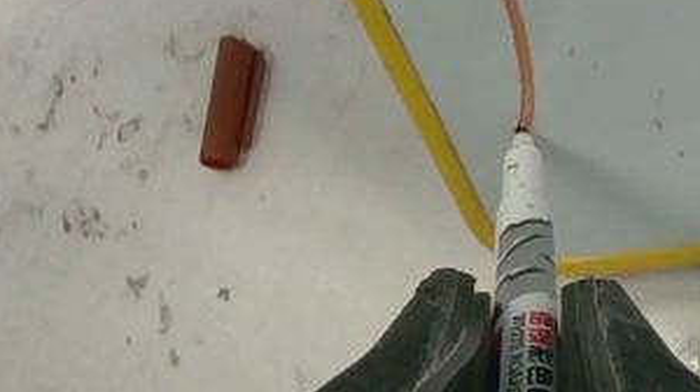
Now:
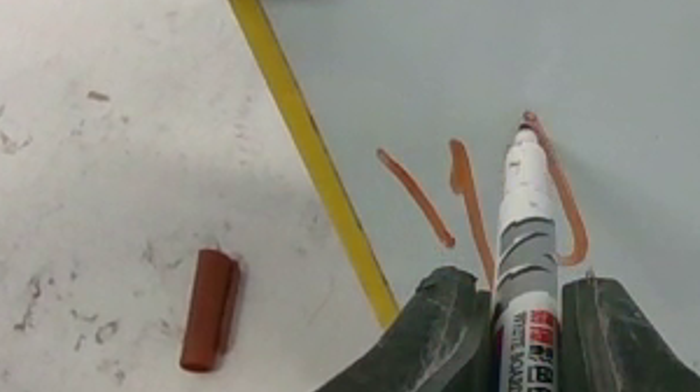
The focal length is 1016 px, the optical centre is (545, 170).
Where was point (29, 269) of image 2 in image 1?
[51, 66]
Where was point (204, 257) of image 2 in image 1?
[226, 46]
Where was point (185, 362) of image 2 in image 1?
[207, 159]
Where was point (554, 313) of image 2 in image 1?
on the gripper
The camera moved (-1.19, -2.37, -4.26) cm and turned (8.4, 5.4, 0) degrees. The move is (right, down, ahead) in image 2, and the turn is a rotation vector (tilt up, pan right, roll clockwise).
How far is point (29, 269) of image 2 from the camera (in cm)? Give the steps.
Same point in image 1: (51, 66)
Lens distortion: small
Corrected for the turn = (51, 66) rotated by (-8.4, -5.4, 0) degrees = (-71, 214)
Parallax in x = -71 − 29 = -100 px
Pixels from centre = -71 − 545 = -616 px
Depth = (focal length × move right − pixels from centre × move ahead) ÷ parallax = (1016 × (-1.19) − (-616) × (-4.26)) ÷ (-100) = (-1209.04 − 2624.16) ÷ (-100) = -3833.2 ÷ (-100) = 38.3 cm
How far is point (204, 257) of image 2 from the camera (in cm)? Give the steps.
Same point in image 1: (226, 46)
Lens distortion: small
Corrected for the turn = (226, 46) rotated by (-8.4, -5.4, 0) degrees = (120, 194)
Parallax in x = 120 − 204 = -84 px
Pixels from centre = 120 − 545 = -425 px
Depth = (focal length × move right − pixels from centre × move ahead) ÷ parallax = (1016 × (-1.19) − (-425) × (-4.26)) ÷ (-84) = (-1209.04 − 1810.5) ÷ (-84) = -3019.54 ÷ (-84) = 35.9 cm
